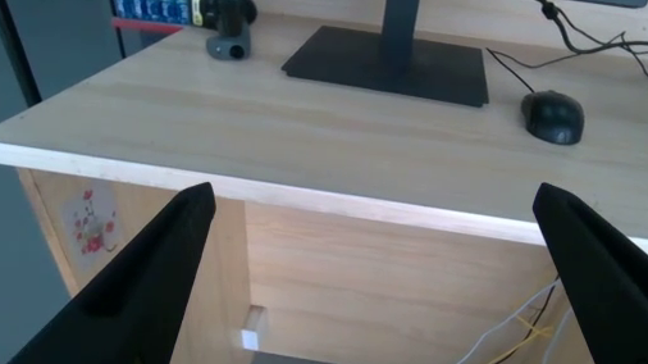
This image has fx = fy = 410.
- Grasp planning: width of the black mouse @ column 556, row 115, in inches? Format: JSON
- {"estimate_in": 2.2}
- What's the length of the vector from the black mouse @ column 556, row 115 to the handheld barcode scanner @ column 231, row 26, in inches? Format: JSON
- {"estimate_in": 14.0}
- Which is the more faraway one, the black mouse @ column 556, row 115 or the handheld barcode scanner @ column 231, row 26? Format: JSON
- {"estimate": "handheld barcode scanner"}
